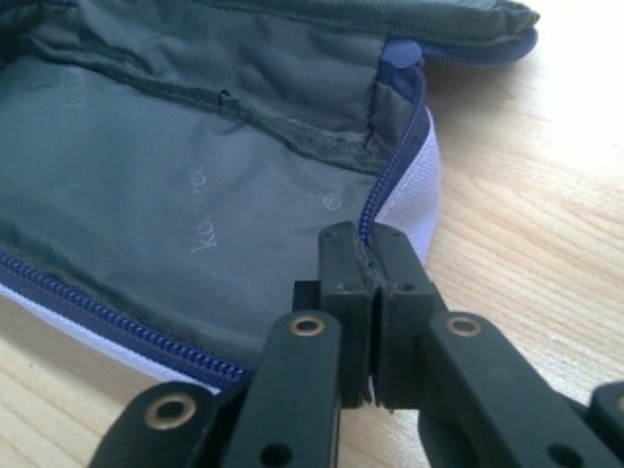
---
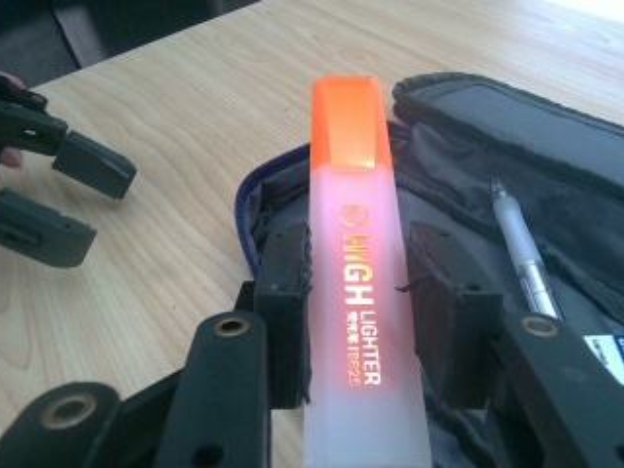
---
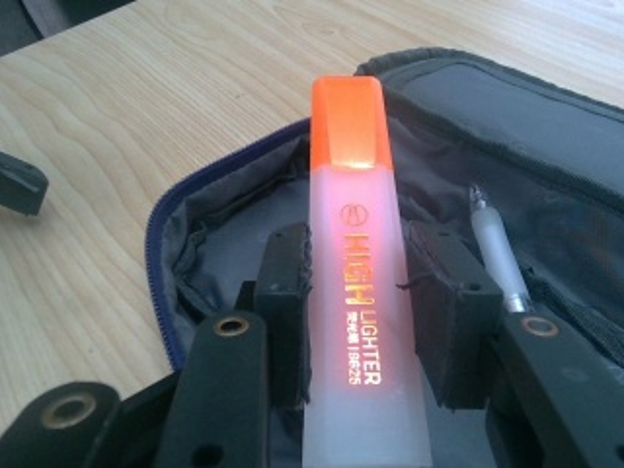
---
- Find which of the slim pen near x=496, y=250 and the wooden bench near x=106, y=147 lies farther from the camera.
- the wooden bench
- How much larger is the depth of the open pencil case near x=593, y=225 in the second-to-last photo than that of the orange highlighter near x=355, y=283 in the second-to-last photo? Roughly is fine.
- 107 millimeters
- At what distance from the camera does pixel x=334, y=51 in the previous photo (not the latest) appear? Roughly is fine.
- 361 millimeters
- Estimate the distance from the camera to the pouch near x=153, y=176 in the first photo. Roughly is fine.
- 163 millimeters
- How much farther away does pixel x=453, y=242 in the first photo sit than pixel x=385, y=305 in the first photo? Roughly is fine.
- 65 millimeters
